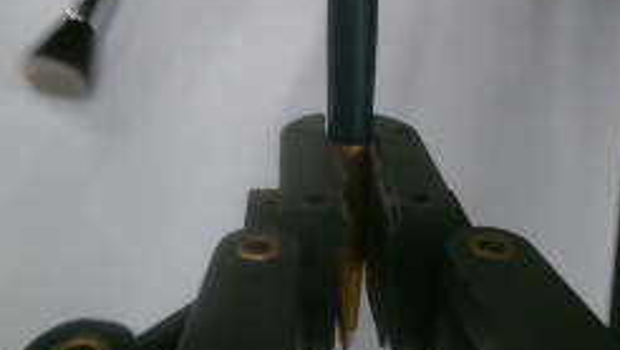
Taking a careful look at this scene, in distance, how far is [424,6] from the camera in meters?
0.267

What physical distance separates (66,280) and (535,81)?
8.51 inches

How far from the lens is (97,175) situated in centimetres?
19.9

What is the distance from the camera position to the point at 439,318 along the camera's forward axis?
0.074 metres

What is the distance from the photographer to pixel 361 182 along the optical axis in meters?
0.092

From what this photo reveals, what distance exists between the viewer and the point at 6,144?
19.7 cm

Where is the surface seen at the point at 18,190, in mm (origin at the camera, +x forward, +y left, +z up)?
(191, 103, -5)

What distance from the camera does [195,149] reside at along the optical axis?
0.210 metres

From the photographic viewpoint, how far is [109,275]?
0.184 metres

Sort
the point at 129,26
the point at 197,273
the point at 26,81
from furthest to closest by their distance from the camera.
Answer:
1. the point at 129,26
2. the point at 26,81
3. the point at 197,273

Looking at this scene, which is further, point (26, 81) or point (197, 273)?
point (26, 81)

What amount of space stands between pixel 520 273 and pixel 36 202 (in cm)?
17.4

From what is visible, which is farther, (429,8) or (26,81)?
(429,8)

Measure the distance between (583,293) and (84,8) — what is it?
22.5cm

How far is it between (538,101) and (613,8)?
90 millimetres

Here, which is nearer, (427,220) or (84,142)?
(427,220)

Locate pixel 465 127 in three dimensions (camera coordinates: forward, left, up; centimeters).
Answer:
(23.8, -6.7, 2.1)

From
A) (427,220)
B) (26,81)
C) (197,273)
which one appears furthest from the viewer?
(26,81)

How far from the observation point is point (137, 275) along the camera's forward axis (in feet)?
0.608

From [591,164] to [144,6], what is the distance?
208mm

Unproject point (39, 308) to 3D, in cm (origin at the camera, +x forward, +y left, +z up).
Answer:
(17.5, 8.6, -4.2)

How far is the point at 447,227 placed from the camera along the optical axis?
75 mm

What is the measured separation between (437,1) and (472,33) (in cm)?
2.5
